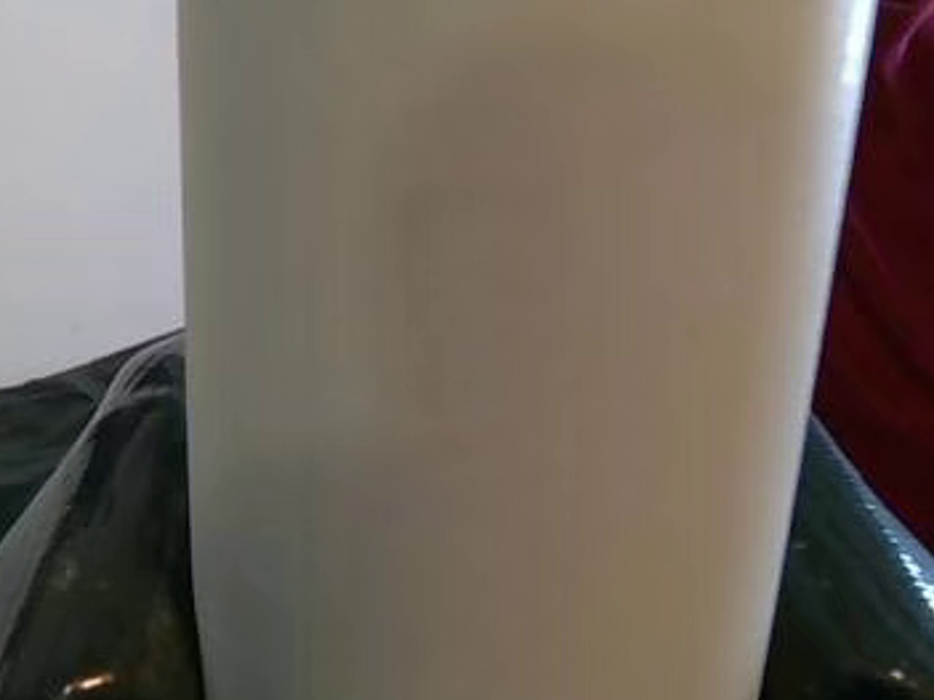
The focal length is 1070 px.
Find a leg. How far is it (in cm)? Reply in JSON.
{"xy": [533, 342], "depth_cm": 5.4}
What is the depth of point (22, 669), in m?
0.055
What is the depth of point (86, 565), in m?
0.062
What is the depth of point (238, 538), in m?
0.060
